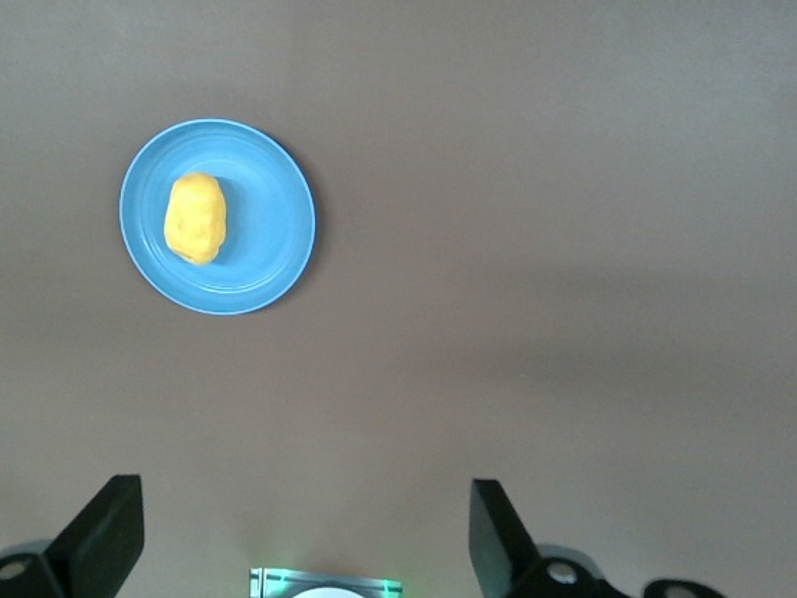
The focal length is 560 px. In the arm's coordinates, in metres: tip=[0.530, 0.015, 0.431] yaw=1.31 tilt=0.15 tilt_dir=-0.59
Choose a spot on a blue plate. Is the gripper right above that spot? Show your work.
Blue plate: pixel (263, 256)
Spot straight below the gripper: (354, 237)
Gap right in the image ~ -0.095 m
Gap up in the image ~ -0.019 m
Image right, in the arm's axes = (cos(yaw), sin(yaw)) = (cos(1.31), sin(1.31)) = (0.258, 0.966)
Image up, in the arm's axes = (-sin(yaw), cos(yaw)) = (-0.966, 0.258)
Move = gap right * image right + gap up * image up = -0.095 * (0.258, 0.966) + (-0.019) * (-0.966, 0.258) = (-0.006, -0.097) m
Goal = tip + move = (0.530, 0.015) + (-0.006, -0.097) = (0.524, -0.082) m
Length of the move = sqrt((-0.006)**2 + (-0.097)**2) = 0.097 m
Lined up (within 0.02 m)? 0.097 >= 0.02, so no
